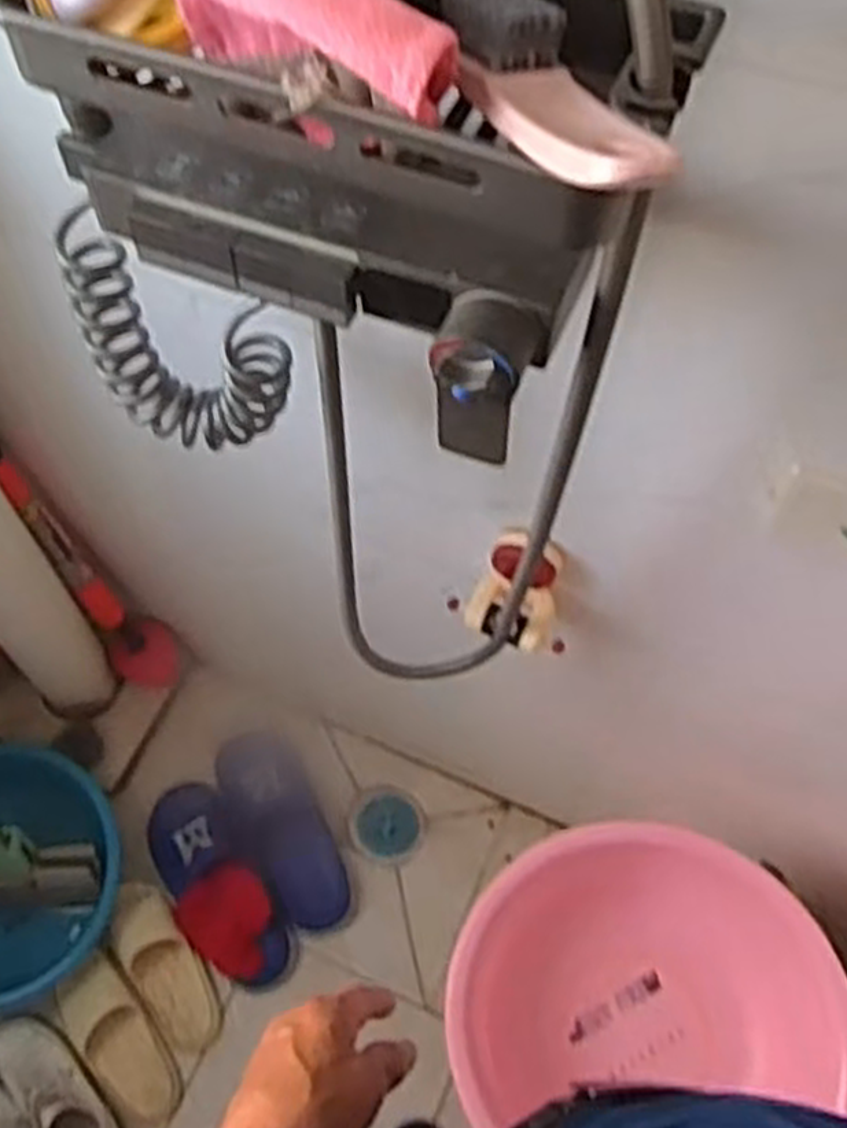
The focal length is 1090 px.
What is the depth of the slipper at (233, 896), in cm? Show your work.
Edges: (163, 792), (268, 988)
Real size parallel to the image plane: about 29.8 cm
Size in pixels = sqrt((268 - 163)^2 + (988 - 792)^2) = 222 px
Distance = focal length * real size / size in pixels = 1090 * 29.8 / 222 = 146.3 cm
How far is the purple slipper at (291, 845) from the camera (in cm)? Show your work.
Edges: (242, 735), (333, 930)
Real size parallel to the image plane: about 29.7 cm
Size in pixels = sqrt((333 - 242)^2 + (930 - 735)^2) = 215 px
Distance = focal length * real size / size in pixels = 1090 * 29.7 / 215 = 150.6 cm
